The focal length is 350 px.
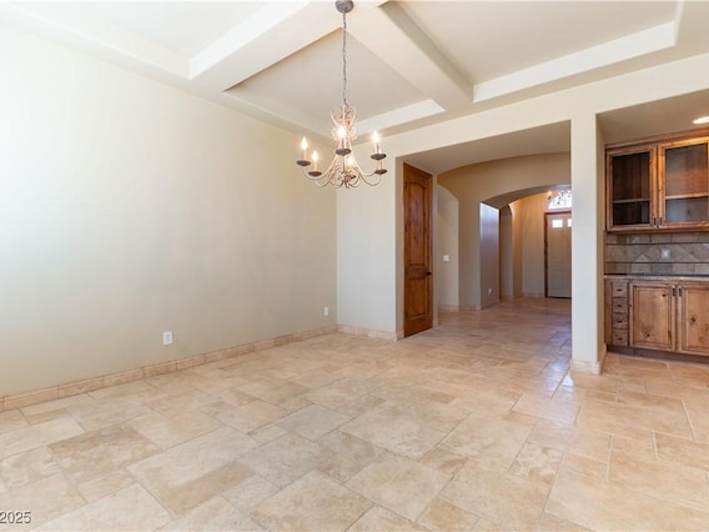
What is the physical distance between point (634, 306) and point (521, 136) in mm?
2359

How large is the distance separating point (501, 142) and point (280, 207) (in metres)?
2.87

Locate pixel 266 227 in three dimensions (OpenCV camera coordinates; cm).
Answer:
(-111, -48, 450)

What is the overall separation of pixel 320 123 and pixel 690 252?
490 centimetres

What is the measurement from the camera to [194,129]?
3.80 meters

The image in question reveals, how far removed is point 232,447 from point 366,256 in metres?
3.44

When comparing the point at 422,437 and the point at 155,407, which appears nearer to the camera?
the point at 422,437

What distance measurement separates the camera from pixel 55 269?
2.93 meters

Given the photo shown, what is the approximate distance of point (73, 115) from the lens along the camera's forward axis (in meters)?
3.01

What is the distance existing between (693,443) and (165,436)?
10.8 ft

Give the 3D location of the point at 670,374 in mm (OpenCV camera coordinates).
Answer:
(3118, 1063, 3437)

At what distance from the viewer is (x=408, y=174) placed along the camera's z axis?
5289 millimetres

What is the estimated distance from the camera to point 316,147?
17.0 ft

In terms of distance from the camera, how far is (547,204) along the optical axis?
10.1 meters

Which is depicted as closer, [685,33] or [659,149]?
[685,33]

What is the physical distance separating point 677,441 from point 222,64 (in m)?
4.41

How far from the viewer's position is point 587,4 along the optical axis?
2.57 metres

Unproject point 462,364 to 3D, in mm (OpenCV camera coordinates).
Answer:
(1182, 1071, 3849)

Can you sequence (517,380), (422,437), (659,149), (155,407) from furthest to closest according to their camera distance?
(659,149) > (517,380) > (155,407) > (422,437)

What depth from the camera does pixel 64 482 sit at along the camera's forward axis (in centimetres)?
184

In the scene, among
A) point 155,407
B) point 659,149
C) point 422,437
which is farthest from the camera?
point 659,149

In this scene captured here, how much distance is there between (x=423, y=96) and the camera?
13.5ft

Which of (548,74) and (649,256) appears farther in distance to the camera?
(649,256)
